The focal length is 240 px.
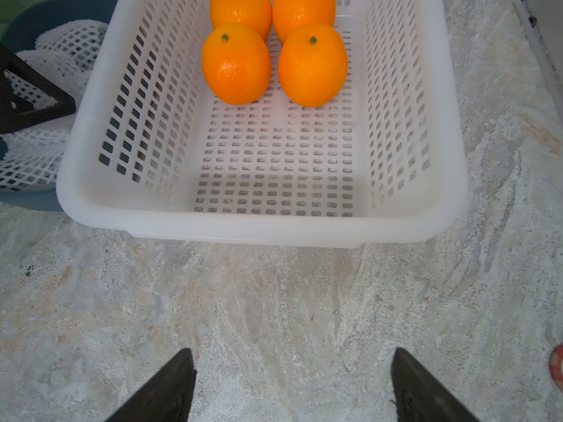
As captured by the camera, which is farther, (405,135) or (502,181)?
(502,181)

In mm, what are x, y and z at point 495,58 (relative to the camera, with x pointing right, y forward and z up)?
(263, 291, 174)

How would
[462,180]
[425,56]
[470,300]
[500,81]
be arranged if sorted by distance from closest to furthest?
[462,180], [425,56], [470,300], [500,81]

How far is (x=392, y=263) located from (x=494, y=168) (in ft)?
0.495

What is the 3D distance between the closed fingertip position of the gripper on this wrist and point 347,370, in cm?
14.6

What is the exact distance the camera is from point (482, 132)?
0.263 meters

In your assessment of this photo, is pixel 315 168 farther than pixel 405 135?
Yes

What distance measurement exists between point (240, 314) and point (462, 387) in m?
0.203

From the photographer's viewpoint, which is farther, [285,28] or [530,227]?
[285,28]

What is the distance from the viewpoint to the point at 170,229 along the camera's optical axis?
153mm

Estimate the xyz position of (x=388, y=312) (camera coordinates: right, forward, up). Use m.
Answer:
(0.100, 0.215, -0.089)

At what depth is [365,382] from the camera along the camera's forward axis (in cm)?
19.9

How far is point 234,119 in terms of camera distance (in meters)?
0.293

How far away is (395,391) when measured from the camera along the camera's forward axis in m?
0.086

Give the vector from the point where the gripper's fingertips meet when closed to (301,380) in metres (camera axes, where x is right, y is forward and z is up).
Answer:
(0.014, 0.112, -0.086)

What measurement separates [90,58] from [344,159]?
0.313m

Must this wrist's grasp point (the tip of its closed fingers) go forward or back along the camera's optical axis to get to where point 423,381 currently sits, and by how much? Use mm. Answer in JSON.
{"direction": "back", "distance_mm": 23}

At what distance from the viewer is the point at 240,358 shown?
21.7 centimetres

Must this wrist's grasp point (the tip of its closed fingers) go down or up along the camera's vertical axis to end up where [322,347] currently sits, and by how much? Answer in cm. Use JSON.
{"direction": "down", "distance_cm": 6.2}

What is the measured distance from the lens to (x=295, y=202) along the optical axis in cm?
25.4

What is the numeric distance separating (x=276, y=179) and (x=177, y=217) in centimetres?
13.0

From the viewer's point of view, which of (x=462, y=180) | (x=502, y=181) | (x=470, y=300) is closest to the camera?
(x=462, y=180)

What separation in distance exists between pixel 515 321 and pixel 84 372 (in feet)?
1.331

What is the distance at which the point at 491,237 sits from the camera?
226 millimetres

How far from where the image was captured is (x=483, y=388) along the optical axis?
0.616 ft

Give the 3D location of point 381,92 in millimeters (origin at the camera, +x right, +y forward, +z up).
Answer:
(101, 240, 110)

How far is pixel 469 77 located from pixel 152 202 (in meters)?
0.380
